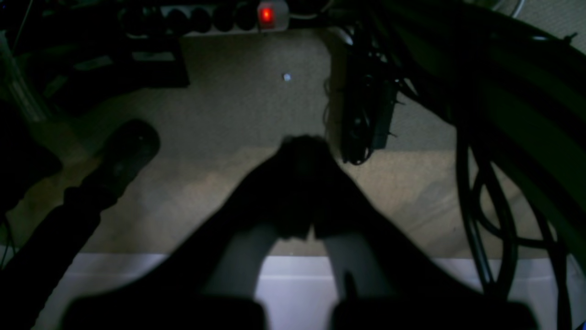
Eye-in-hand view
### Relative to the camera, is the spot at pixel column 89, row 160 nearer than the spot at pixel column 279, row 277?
yes

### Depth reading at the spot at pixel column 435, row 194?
85.2 centimeters

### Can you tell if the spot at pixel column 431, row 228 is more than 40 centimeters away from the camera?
yes

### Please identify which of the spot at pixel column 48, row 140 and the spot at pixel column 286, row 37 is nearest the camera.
the spot at pixel column 286, row 37

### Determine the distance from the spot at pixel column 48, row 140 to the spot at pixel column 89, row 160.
11.5 centimeters

